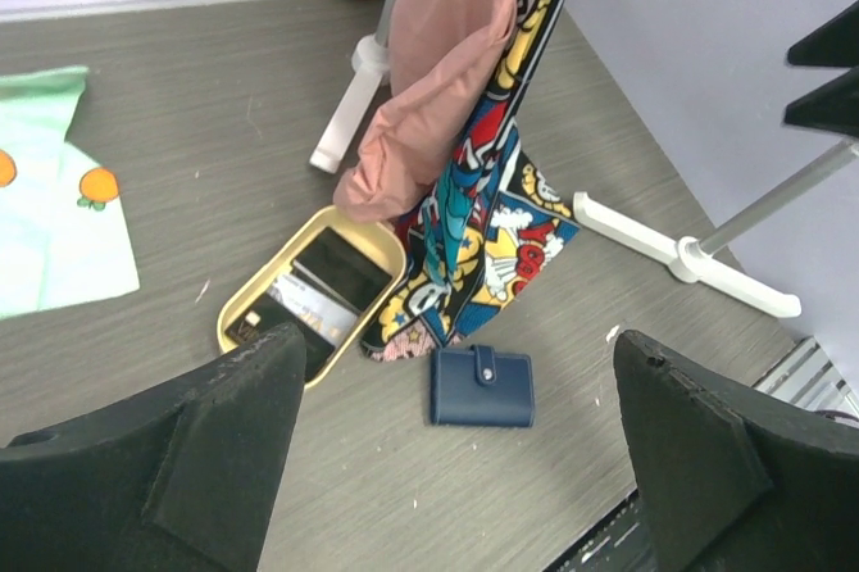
(1) is the card holder at column 483, row 386 thinner than 44 mm across
Solution: nope
(2) Estimate the distance from the camera to the card holder at column 483, row 386.
Solution: 548 mm
